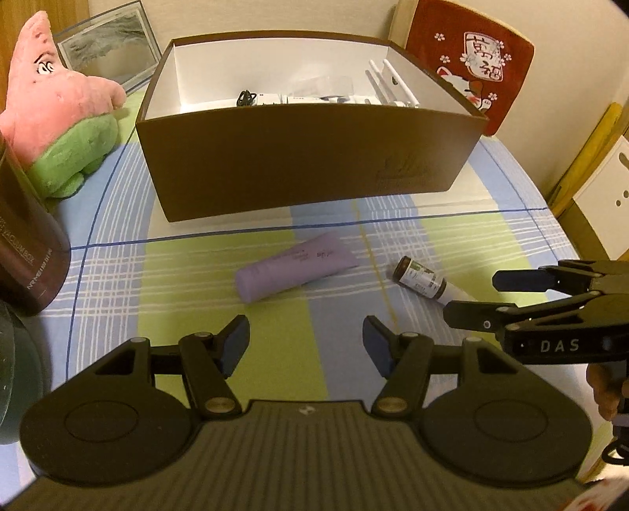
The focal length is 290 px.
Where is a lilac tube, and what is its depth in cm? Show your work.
Pixel: (322, 256)
Edge pixels: (288, 249), (300, 284)
Apparent span = sqrt((300 - 288)^2 + (284 - 249)^2) = 37 px
Actual span ≈ 3.1 cm
Distance from the camera = focal length * actual span / apparent span = 290 * 3.1 / 37 = 24.3 cm
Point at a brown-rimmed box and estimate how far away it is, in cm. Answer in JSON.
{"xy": [212, 162], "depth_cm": 22.2}
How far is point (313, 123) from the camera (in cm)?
21.3
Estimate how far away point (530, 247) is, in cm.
31.4
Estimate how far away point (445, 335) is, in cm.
23.3
